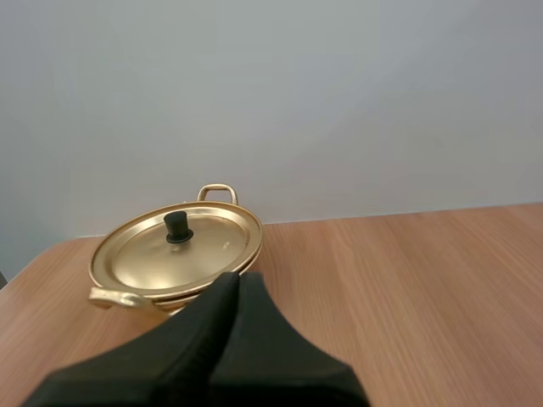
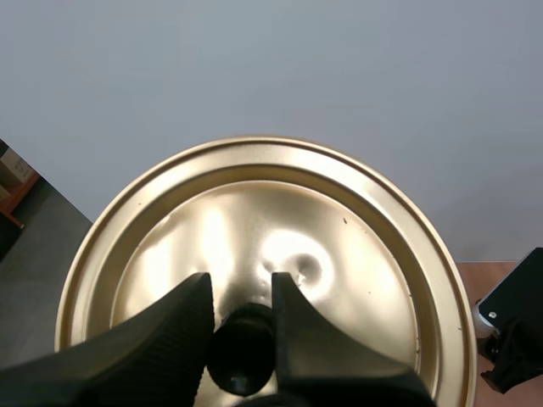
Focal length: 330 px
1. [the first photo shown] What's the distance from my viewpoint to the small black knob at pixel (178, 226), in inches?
Approximately 12.7 inches
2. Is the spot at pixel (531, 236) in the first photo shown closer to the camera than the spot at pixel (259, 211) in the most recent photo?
No
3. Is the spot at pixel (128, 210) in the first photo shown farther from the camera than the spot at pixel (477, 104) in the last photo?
Yes
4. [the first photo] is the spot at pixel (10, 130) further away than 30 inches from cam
No
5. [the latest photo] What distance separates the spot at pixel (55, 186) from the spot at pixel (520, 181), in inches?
Approximately 25.5 inches
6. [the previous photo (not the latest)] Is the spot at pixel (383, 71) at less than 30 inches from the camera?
Yes
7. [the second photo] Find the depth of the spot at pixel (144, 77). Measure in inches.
Approximately 13.8 inches
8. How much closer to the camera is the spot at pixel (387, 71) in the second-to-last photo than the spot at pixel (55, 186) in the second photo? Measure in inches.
4.0 inches
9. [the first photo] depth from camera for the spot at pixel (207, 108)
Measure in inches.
Approximately 16.5 inches
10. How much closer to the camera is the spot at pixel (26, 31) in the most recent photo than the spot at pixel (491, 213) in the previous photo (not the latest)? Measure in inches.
5.8 inches
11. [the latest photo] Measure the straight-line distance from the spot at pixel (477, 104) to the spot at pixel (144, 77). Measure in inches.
Approximately 13.8 inches
